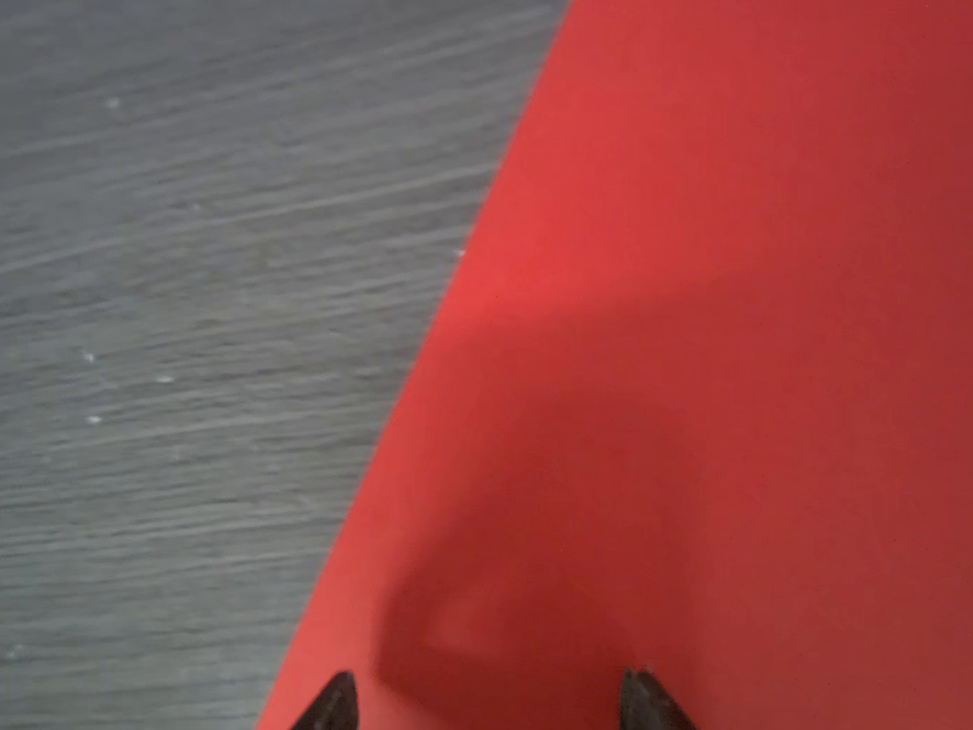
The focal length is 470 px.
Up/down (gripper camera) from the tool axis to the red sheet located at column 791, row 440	up
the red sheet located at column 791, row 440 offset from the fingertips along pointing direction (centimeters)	2.0
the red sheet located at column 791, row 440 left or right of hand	right
